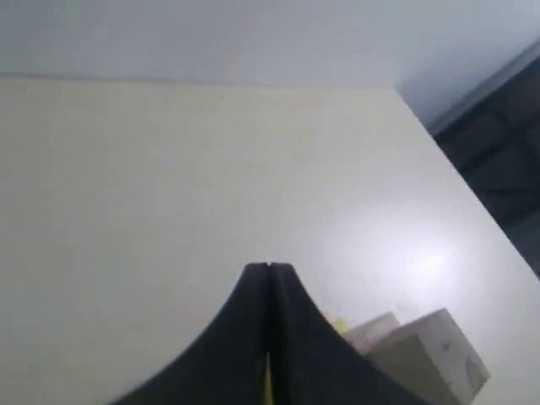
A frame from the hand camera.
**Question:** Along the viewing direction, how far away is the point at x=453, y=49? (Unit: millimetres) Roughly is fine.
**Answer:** 935 mm

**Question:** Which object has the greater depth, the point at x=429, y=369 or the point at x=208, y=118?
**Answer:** the point at x=208, y=118

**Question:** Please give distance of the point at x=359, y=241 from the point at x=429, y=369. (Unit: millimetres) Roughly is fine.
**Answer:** 388 mm

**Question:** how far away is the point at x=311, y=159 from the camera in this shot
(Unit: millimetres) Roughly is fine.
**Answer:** 655 mm

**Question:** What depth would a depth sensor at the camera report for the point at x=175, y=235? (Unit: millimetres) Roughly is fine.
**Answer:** 441 mm

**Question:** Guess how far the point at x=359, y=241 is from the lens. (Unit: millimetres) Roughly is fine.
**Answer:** 606 mm

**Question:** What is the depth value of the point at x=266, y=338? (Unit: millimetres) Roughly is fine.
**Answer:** 91 mm

